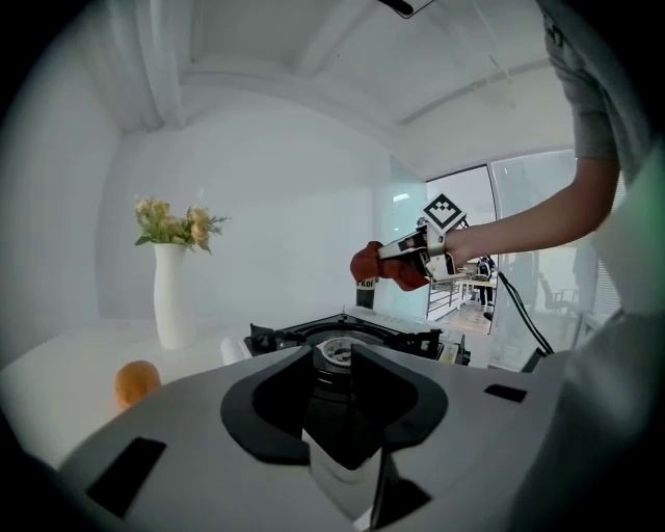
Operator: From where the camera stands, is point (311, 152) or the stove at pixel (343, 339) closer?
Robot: stove at pixel (343, 339)
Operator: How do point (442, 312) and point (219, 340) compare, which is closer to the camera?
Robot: point (219, 340)
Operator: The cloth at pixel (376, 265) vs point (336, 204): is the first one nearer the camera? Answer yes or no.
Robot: Yes
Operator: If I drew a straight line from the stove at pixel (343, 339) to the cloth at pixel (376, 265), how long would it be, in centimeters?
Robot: 17.2
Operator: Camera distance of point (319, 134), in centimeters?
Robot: 112.2
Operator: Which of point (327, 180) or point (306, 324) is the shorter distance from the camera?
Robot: point (306, 324)
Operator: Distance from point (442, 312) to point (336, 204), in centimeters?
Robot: 327.7
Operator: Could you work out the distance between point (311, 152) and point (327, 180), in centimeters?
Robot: 27.2
